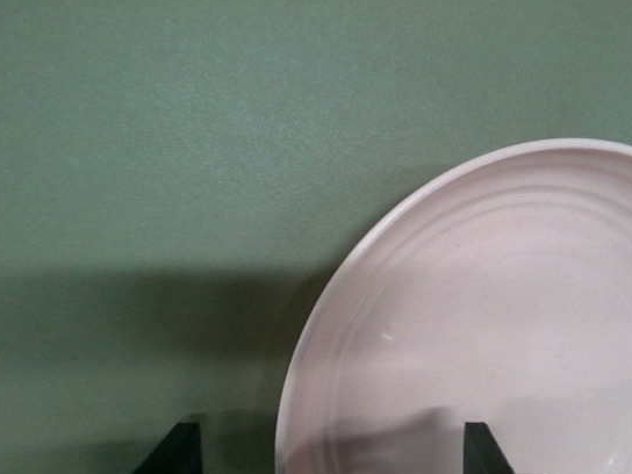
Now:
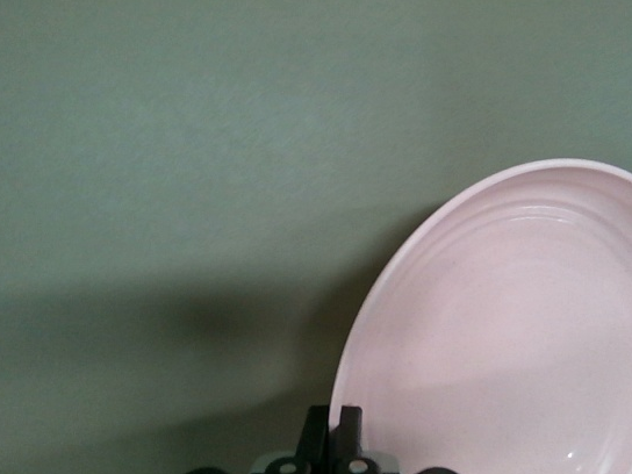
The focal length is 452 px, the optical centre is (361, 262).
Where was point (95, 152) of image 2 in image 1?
[158, 29]
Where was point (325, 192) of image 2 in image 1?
[415, 113]
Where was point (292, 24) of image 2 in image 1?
out of view
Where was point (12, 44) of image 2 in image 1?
out of view
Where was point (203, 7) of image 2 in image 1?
out of view
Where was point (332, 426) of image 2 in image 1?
on the gripper
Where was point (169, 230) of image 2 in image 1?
[231, 133]
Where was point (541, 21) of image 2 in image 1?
out of view
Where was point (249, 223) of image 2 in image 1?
[324, 138]
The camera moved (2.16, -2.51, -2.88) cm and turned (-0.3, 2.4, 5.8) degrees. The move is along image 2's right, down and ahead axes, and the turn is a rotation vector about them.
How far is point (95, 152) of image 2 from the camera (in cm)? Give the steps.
In image 1: (158, 29)
Lens distortion: small
With the camera's turn undone = (158, 29) rotated by (0.3, -2.4, -5.8) degrees = (111, 44)
Disparity in y = 44 - 152 = -108 px
Pixels from centre = 44 - 262 = -218 px
Depth = (focal length * move down - pixels from centre * move ahead) / disparity = (452 * (-2.51) - (-218) * (-2.88)) / (-108) = (-1134.52 - 627.84) / (-108) = -1762.36 / (-108) = 16.3 cm
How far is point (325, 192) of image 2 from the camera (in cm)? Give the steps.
In image 1: (415, 113)
Lens distortion: small
With the camera's turn undone = (415, 113) rotated by (0.3, -2.4, -5.8) degrees = (381, 107)
Disparity in y = 107 - 192 = -85 px
Pixels from centre = 107 - 262 = -155 px
Depth = (focal length * move down - pixels from centre * move ahead) / disparity = (452 * (-2.51) - (-155) * (-2.88)) / (-85) = (-1134.52 - 446.4) / (-85) = -1580.92 / (-85) = 18.6 cm
